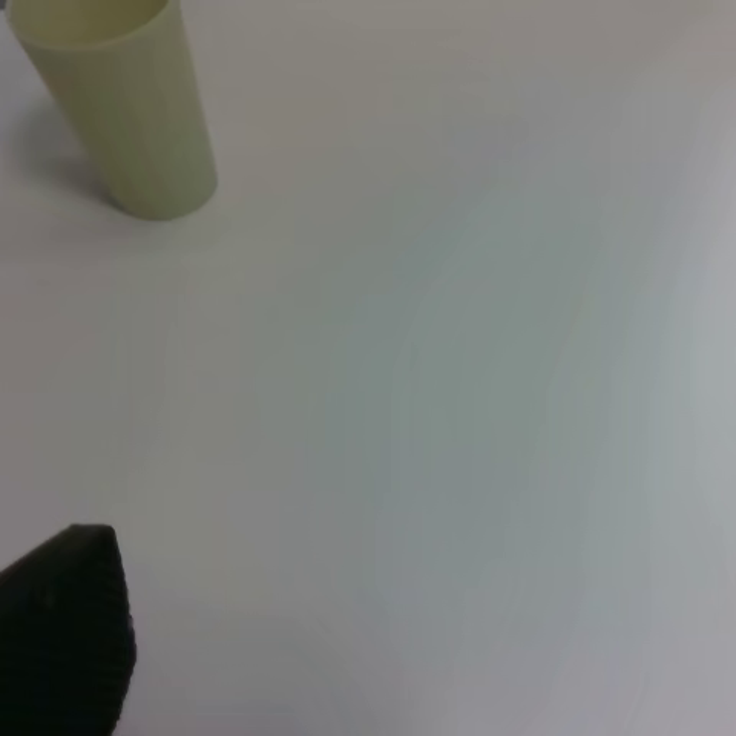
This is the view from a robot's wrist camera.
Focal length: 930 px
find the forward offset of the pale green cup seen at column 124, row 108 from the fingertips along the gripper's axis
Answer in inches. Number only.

10.7

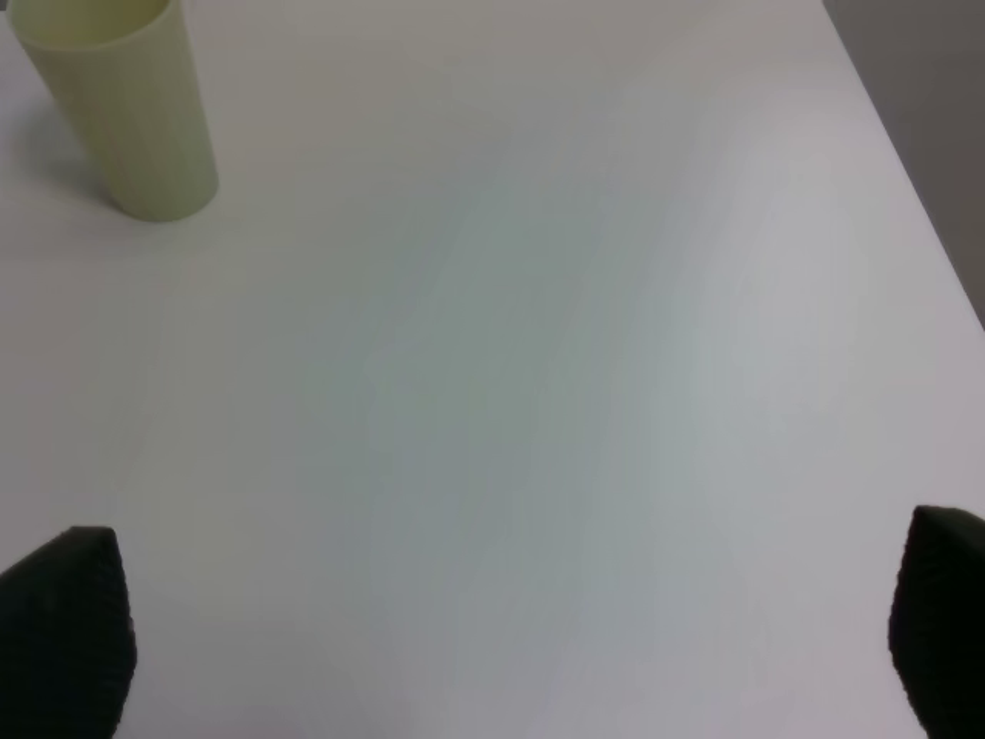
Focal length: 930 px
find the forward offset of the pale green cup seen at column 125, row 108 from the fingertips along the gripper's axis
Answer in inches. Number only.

10.7

